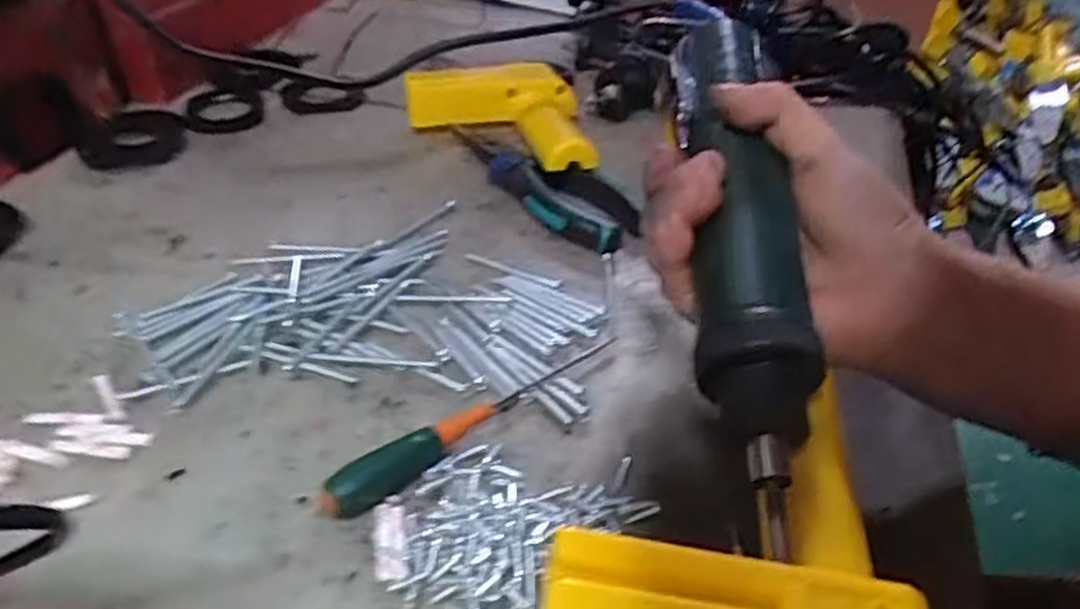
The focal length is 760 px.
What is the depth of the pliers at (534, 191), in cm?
46.8
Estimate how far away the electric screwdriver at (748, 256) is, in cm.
29.4
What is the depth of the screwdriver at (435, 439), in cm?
31.7
